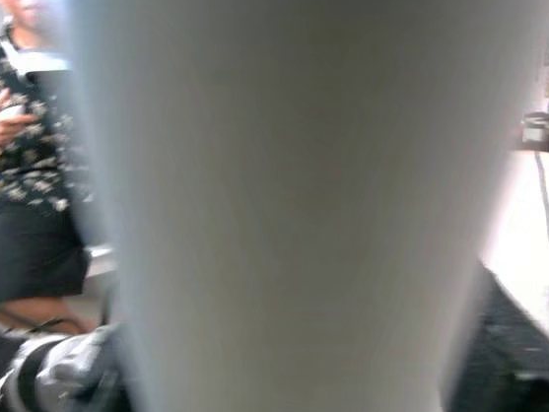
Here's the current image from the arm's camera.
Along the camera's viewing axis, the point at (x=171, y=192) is 51 mm out.
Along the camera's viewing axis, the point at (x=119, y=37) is 80 mm out.
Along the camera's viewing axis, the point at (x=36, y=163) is 1152 mm out.
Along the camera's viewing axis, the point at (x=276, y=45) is 46 mm out.
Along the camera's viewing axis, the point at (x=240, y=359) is 55 mm out.
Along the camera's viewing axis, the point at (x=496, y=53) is 43 mm out.
